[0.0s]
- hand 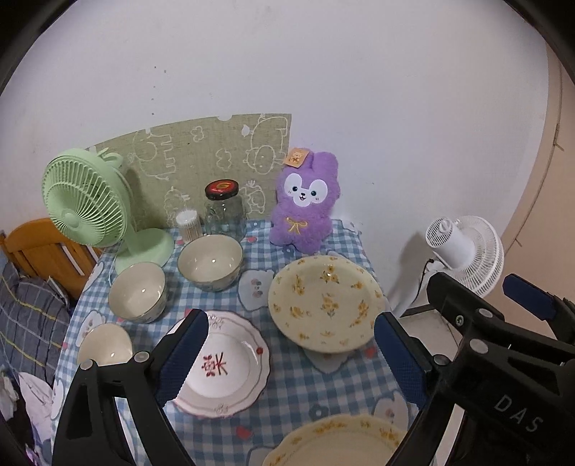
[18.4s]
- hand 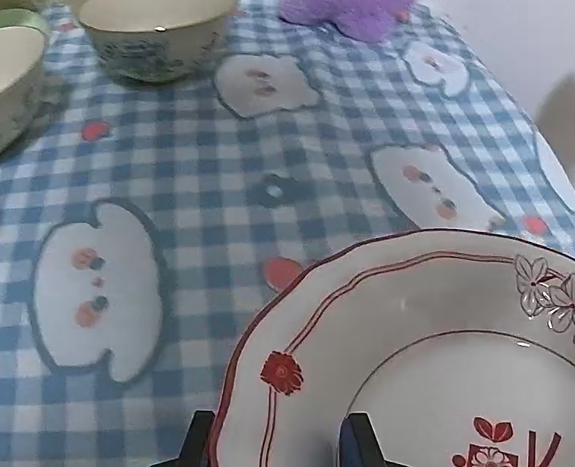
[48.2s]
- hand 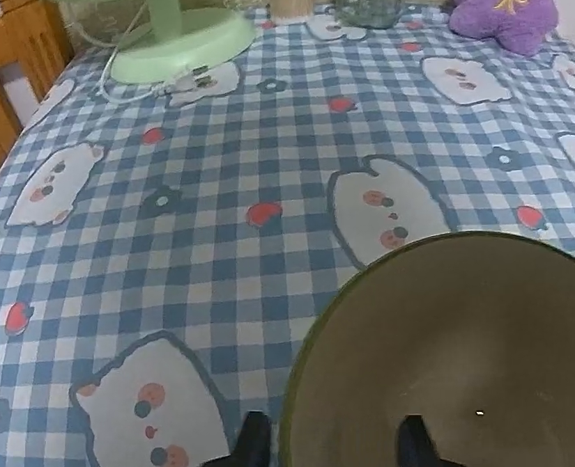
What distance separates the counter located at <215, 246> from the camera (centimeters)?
26.5 cm
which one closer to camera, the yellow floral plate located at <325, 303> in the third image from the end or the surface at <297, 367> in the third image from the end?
the surface at <297, 367> in the third image from the end
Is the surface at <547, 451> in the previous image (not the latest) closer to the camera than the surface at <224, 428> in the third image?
yes
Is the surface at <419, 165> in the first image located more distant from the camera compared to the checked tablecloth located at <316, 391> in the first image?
yes
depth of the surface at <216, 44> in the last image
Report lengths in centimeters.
42.4 cm
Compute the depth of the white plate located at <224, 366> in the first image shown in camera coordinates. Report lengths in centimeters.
29.5 cm
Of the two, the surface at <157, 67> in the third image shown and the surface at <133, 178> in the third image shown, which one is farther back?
the surface at <157, 67> in the third image shown
